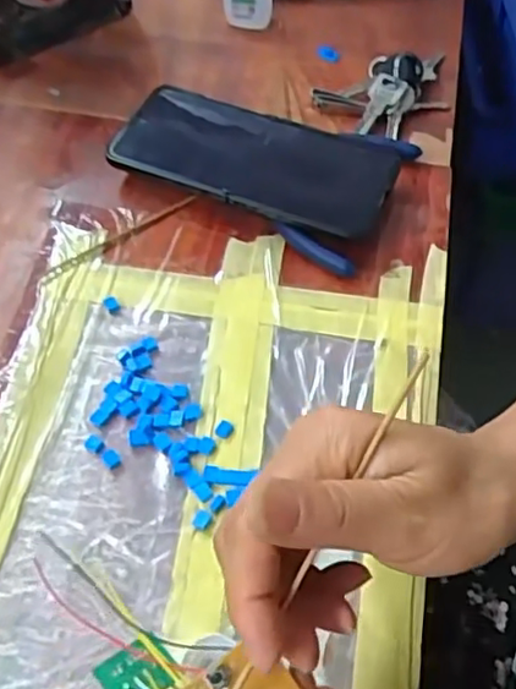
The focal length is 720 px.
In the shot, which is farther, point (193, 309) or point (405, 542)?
point (193, 309)

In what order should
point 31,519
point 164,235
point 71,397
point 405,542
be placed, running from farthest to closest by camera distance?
point 164,235
point 71,397
point 31,519
point 405,542

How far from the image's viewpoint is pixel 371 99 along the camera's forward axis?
0.50 meters

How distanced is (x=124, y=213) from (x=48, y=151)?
0.09 meters

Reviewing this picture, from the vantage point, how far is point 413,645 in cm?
31.5

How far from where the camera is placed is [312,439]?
0.23 metres

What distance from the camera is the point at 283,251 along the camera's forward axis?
1.454 feet

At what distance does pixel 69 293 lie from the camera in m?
0.43

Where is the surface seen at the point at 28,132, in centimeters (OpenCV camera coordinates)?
(-16.1, -15.1, 52.5)

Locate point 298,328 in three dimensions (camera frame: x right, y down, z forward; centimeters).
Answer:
(2.4, -0.9, 40.8)

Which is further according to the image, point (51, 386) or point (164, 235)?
point (164, 235)

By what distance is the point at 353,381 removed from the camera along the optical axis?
15.17 inches

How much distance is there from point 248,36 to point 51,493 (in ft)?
1.29

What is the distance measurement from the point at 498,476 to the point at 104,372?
0.23m

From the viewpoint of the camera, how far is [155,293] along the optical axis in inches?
16.80

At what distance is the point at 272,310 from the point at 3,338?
0.494ft

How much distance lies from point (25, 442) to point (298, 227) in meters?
0.19

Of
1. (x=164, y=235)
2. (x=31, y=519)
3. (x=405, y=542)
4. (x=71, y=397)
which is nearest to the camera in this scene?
(x=405, y=542)

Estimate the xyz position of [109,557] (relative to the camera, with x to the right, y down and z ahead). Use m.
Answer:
(-0.067, 0.097, 0.345)

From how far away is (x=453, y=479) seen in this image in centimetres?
23.0

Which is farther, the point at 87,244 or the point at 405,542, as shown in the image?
the point at 87,244

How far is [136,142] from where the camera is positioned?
472mm

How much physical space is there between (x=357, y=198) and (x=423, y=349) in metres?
0.10
